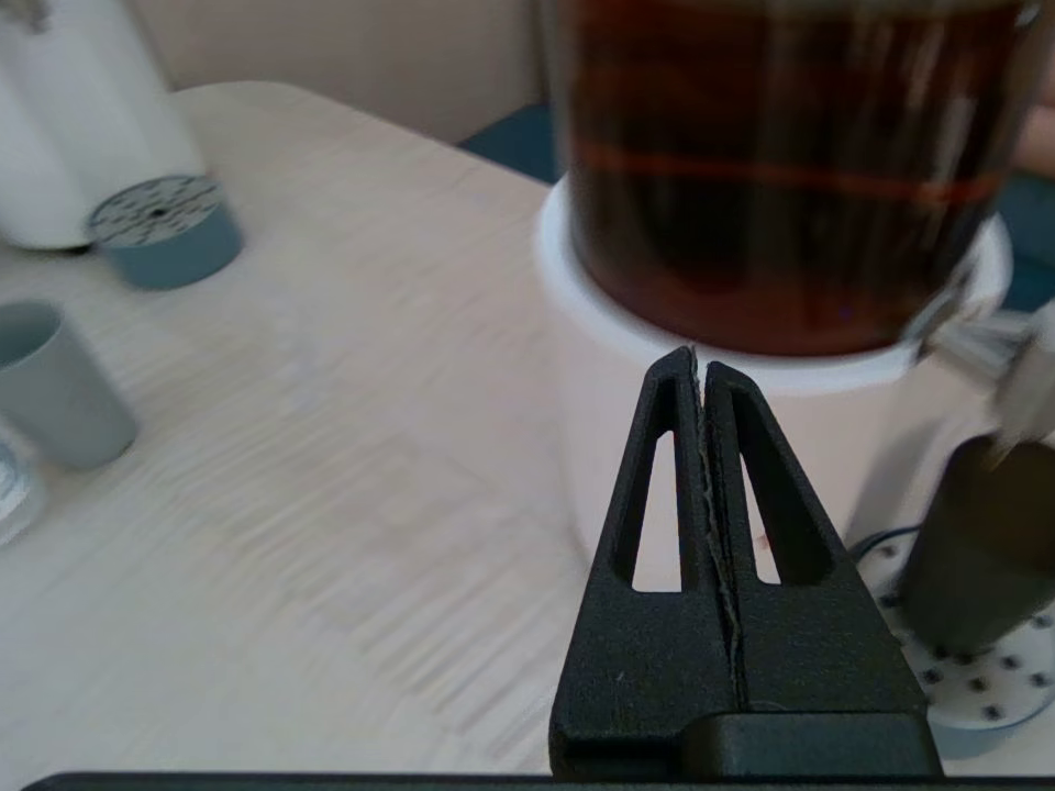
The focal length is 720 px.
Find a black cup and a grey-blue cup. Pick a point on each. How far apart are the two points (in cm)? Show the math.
Black cup: at (997, 559), depth ≈ 30.3 cm
Grey-blue cup: at (34, 379), depth ≈ 47.5 cm
Gap in the image plane ≈ 56.0 cm
Depth gap = 47.5 − 30.3 = 17.2 cm
Total distance = √(gap in the image plane² + depth gap²) = √(56.0² + 17.2²) = 58.6 cm
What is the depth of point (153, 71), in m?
0.70
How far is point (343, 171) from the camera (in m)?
0.82
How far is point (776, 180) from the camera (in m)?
0.22
